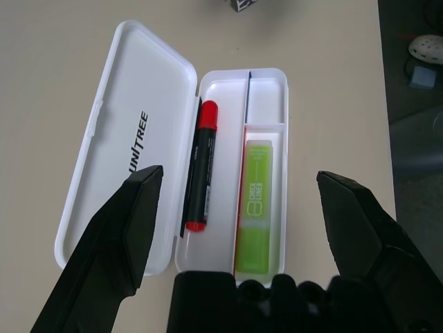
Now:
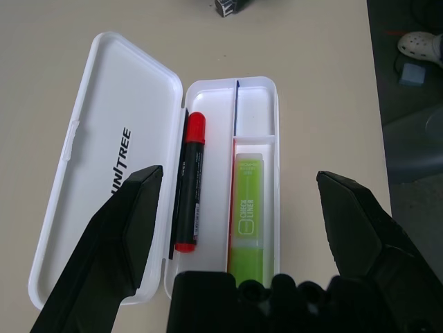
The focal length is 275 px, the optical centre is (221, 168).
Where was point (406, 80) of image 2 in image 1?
[416, 83]
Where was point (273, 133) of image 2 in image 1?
[282, 121]
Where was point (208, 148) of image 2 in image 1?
[220, 134]
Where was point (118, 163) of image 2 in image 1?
[136, 143]
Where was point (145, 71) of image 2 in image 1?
[163, 59]
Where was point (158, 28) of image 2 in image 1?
[175, 21]
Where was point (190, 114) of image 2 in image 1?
[203, 102]
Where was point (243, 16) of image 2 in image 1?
[257, 12]
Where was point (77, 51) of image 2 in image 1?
[96, 42]
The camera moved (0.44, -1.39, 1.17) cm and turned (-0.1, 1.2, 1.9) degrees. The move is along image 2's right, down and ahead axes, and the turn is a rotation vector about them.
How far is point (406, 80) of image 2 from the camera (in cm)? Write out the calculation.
Match in image 1: (416, 83)
Lens distortion: small
With the camera's turn undone = (416, 83) rotated by (0.1, -1.2, -1.9) degrees = (405, 77)
Disparity in y = 77 - 80 = -3 px, too small to triangulate
Depth ≈ 111.2 cm
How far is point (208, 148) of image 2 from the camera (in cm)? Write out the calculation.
Match in image 1: (220, 134)
Lens distortion: small
With the camera's turn undone = (220, 134) rotated by (0.1, -1.2, -1.9) degrees = (213, 134)
Disparity in y = 134 - 148 = -14 px
Pixels from centre = 134 - 168 = -34 px
Depth = (focal length × move down - pixels from centre × move ahead) / disparity = (275 × (-1.39) - (-34) × 1.17) / (-14) = (-382.25 - (-39.78)) / (-14) = -342.47 / (-14) = 24.5 cm
